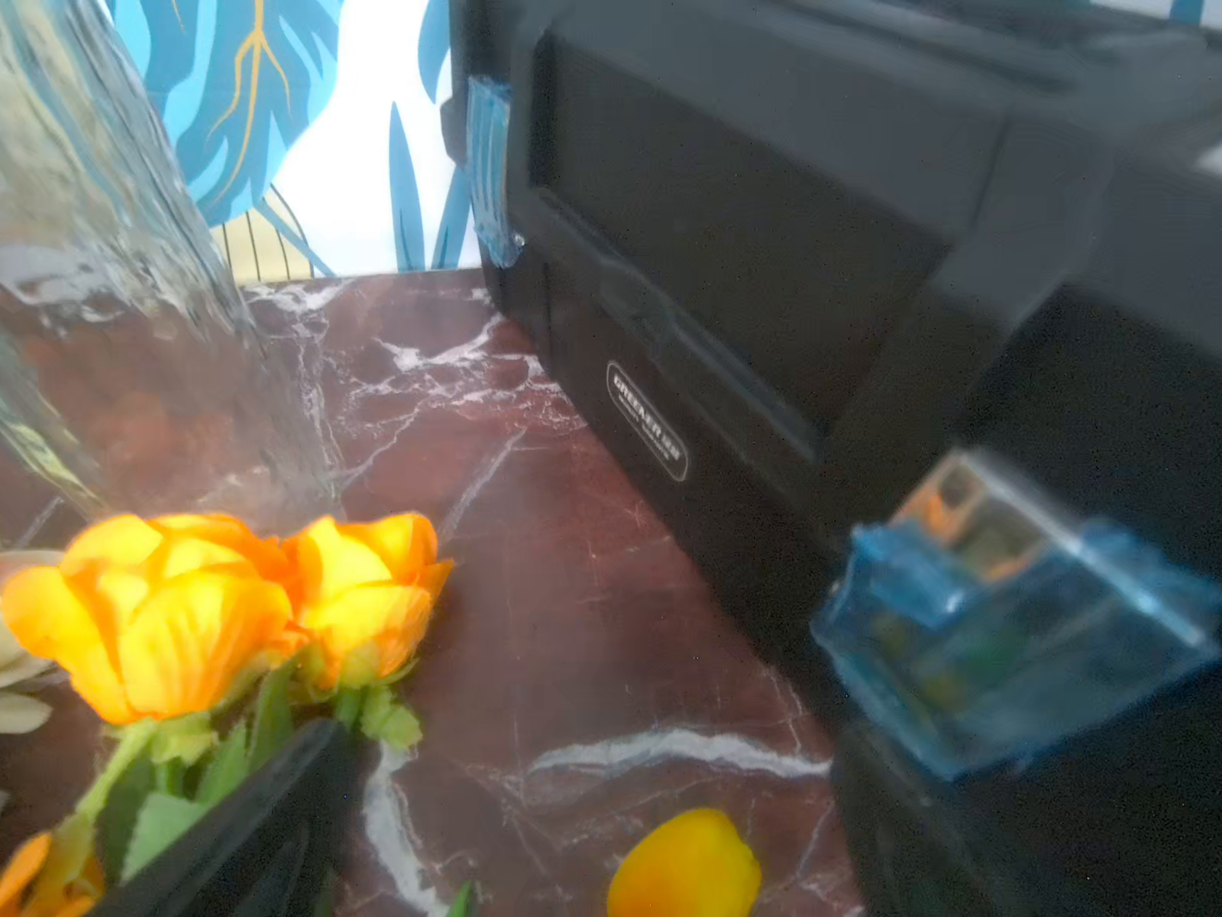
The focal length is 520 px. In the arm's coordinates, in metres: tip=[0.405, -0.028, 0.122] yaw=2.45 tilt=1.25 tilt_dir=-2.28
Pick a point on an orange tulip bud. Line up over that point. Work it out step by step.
Orange tulip bud: at (685, 866)
Where the gripper would land: (575, 861)
Error right in the picture ≈ 0.031 m
Error up in the picture ≈ -0.005 m
Picture right, in the arm's axes = (cos(yaw), sin(yaw)) = (cos(2.45), sin(2.45)) = (-0.770, 0.638)
Picture up, in the arm's axes = (-sin(yaw), cos(yaw)) = (-0.638, -0.770)
Move = error right × picture right + error up × picture up = 0.031 × (-0.770, 0.638) + (-0.005) × (-0.638, -0.770) = (-0.021, 0.024) m
Goal = tip + move = (0.405, -0.028) + (-0.021, 0.024) = (0.384, -0.004) m
Length of the move = √((-0.021)² + 0.024²) = 0.032 m
Lined up before moving (within 0.02 m)? 0.032 ≥ 0.02, so no
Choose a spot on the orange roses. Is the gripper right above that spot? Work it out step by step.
Orange roses: at (169, 612)
Where the gripper would land: (575, 861)
Error right in the picture ≈ -0.120 m
Error up in the picture ≈ 0.042 m
Picture right, in the arm's axes = (cos(yaw), sin(yaw)) = (cos(2.45), sin(2.45)) = (-0.770, 0.638)
Picture up, in the arm's axes = (-sin(yaw), cos(yaw)) = (-0.638, -0.770)
Move = error right × picture right + error up × picture up = -0.120 × (-0.770, 0.638) + 0.042 × (-0.638, -0.770) = (0.066, -0.109) m
Goal = tip + move = (0.405, -0.028) + (0.066, -0.109) = (0.471, -0.137) m
Length of the move = √(0.066² + (-0.109)²) = 0.127 m
Lined up (within 0.02 m)? 0.127 ≥ 0.02, so no
